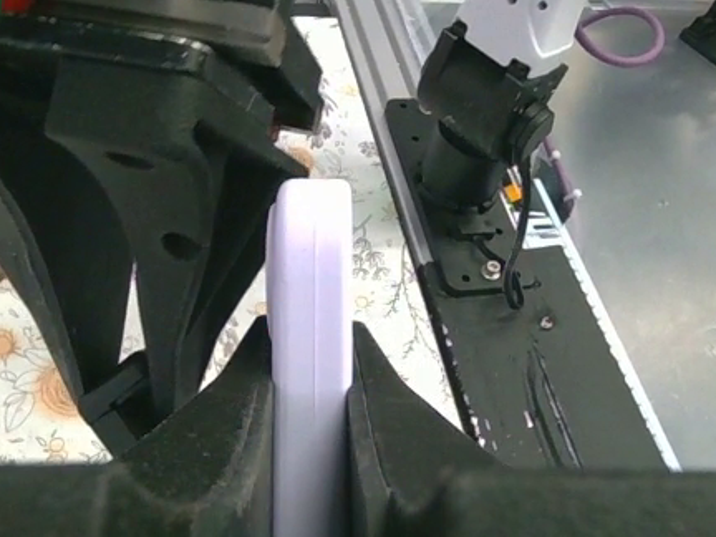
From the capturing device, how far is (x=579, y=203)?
0.598 metres

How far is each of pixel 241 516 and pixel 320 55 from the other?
2.058 feet

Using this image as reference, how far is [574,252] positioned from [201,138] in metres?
0.482

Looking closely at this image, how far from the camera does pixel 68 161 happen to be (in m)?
0.157

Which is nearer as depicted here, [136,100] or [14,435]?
[136,100]

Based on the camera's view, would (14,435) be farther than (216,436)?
Yes

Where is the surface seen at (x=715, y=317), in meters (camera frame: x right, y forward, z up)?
(0.270, 0.552, -0.037)

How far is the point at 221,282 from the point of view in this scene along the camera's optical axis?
172mm

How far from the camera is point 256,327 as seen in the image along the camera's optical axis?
0.445 feet

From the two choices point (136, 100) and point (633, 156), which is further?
point (633, 156)

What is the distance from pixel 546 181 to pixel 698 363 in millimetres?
184

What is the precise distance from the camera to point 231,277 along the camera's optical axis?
7.30 inches

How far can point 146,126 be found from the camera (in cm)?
10.4

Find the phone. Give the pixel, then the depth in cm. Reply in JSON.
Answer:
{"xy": [309, 319], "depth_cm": 10.5}

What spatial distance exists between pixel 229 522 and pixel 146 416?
0.457 ft

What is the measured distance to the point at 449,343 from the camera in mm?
492

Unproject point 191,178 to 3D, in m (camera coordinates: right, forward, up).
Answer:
(-0.028, 0.117, 0.015)

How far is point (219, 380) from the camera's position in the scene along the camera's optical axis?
0.107m
